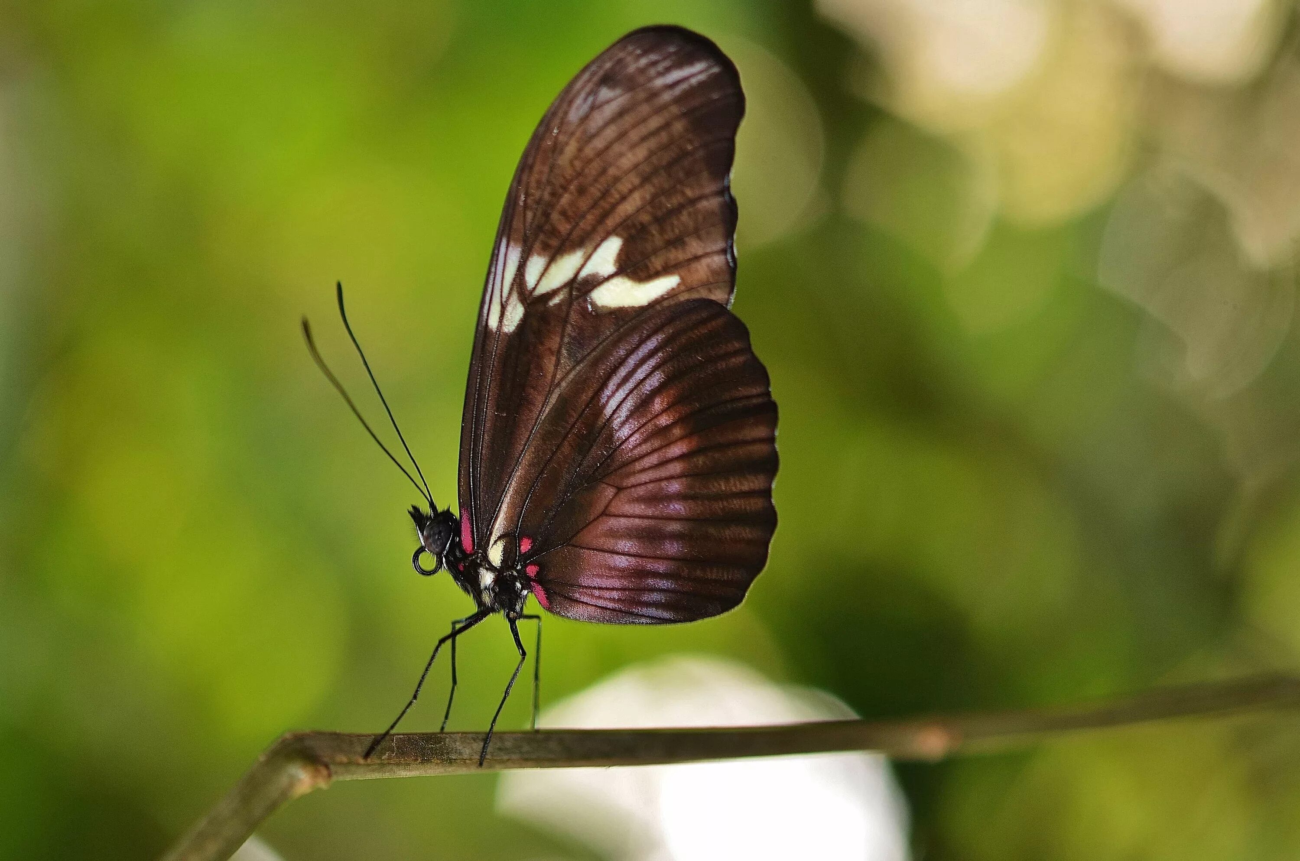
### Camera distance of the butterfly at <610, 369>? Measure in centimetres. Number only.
9.3

